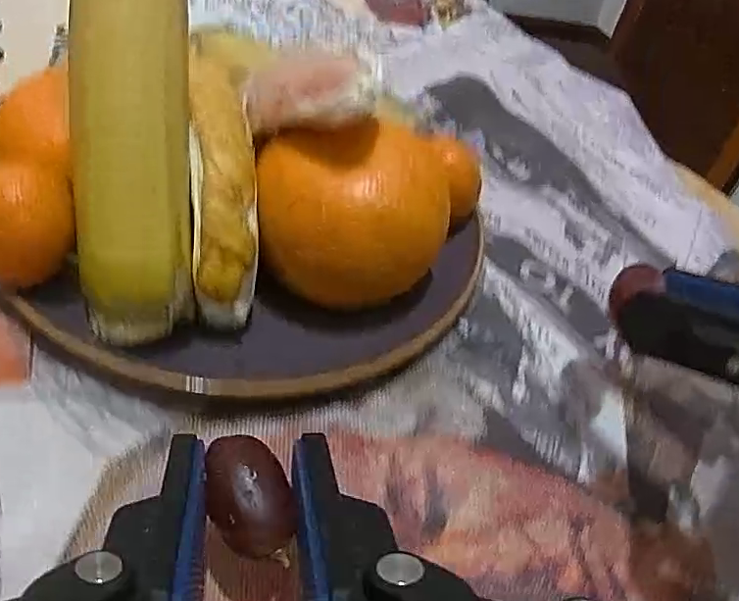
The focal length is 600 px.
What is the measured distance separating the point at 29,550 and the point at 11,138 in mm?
130

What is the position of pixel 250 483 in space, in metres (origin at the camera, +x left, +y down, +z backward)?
(0.023, 0.037, -0.117)

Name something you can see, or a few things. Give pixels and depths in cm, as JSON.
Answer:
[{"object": "dark plate", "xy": [351, 345], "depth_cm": 18.9}, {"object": "corn cob", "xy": [223, 188], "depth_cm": 16.6}, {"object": "dark red grape", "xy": [250, 495], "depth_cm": 11.6}, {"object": "long yellow-green stalk", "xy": [130, 149], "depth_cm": 15.0}]

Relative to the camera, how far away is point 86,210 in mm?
152

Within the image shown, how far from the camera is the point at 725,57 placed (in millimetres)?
1713

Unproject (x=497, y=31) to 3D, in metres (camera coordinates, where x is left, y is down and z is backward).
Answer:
(-0.113, -0.218, -0.456)

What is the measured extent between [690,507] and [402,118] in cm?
18.2

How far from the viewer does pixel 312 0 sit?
41.7 cm

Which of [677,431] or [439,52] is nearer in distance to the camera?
[677,431]

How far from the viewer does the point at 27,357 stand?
0.16m

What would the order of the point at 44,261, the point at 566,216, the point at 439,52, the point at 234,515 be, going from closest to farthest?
the point at 234,515
the point at 44,261
the point at 566,216
the point at 439,52

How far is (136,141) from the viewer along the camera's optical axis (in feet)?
0.49

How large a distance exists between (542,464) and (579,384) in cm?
3.9

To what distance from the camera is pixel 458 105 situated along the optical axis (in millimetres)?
316

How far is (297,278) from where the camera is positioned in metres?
0.18

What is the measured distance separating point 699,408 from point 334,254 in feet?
0.54

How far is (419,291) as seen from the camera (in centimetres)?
21.1

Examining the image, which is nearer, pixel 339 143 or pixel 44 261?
pixel 44 261
